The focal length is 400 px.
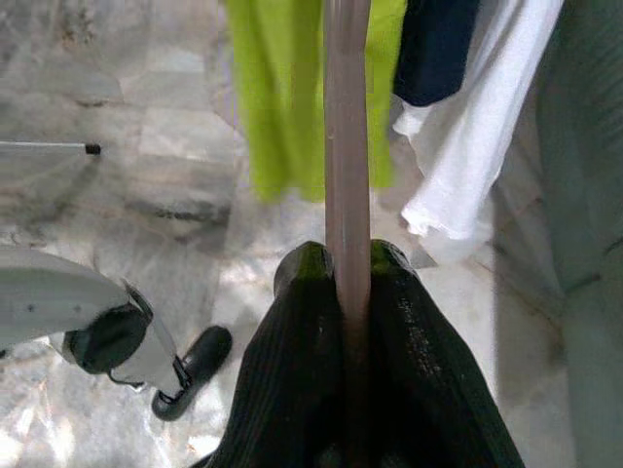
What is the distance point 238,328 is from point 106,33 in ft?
2.995

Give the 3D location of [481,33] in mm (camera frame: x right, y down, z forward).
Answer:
(158, -180, 361)

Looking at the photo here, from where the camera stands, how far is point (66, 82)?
1029 millimetres

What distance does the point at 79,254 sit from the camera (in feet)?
2.728

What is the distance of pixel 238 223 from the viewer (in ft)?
2.697

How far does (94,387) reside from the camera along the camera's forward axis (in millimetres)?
719

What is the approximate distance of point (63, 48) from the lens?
1.079 m

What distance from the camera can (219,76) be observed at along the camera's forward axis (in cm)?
99.0

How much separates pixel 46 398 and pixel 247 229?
1.564 ft

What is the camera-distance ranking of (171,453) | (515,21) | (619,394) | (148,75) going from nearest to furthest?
(515,21) → (619,394) → (171,453) → (148,75)

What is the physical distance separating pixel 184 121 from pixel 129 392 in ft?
1.968

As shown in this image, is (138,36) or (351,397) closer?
(351,397)

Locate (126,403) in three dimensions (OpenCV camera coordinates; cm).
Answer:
(-32.7, 30.9, 70.3)

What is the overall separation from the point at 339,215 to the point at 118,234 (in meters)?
0.874

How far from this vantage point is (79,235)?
0.852 m

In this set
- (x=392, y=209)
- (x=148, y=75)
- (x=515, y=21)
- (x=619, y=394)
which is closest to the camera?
(x=515, y=21)

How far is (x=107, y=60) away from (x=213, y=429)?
948 mm

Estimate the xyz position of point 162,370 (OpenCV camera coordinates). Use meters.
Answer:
(-0.206, 0.196, 0.552)

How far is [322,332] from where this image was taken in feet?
0.200

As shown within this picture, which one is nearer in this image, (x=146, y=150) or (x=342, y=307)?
(x=342, y=307)

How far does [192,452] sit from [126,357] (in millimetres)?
333

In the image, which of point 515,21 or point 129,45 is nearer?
point 515,21

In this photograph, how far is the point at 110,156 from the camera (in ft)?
3.034
